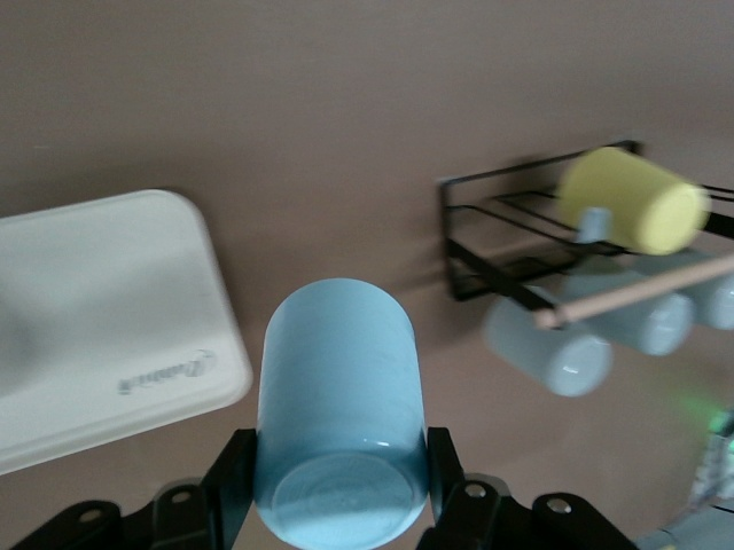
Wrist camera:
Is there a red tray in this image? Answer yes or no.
no

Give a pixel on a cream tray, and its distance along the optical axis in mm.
(116,332), 392 mm

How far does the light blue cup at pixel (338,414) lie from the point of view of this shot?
132 mm

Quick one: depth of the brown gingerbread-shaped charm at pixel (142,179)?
There isn't a brown gingerbread-shaped charm in this view.

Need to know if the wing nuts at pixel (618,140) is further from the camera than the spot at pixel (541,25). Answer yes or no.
I can't spot any wing nuts.

